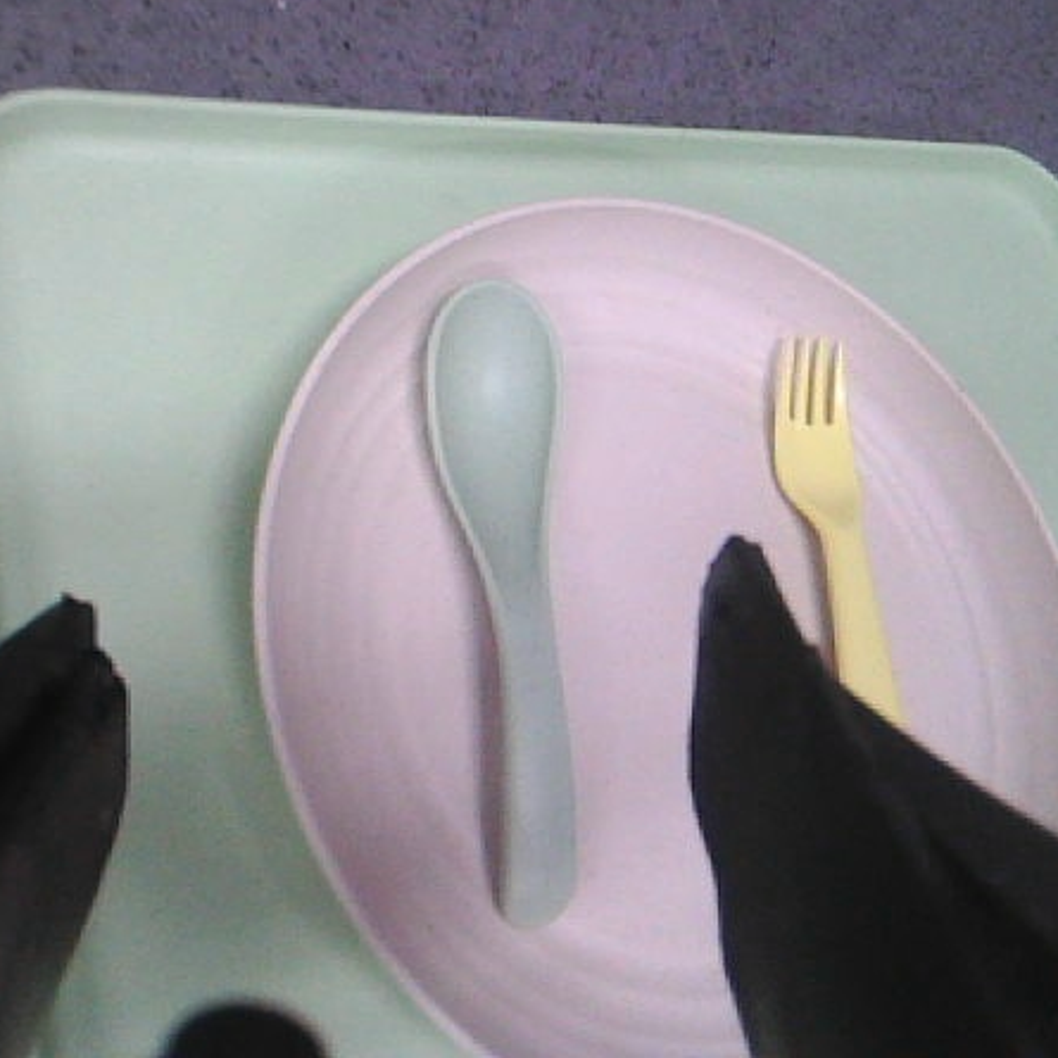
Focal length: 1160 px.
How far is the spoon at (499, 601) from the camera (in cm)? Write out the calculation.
True size ~ 14.8 cm
Edge pixels: (489, 281), (511, 923)
Size in pixels = sqrt((511 - 489)**2 + (923 - 281)**2) = 642 px
Distance from the camera = focal length * true size / size in pixels = 1160 * 14.8 / 642 = 26.7 cm
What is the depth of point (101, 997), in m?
0.22
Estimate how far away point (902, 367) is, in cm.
33.8
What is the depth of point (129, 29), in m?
0.31
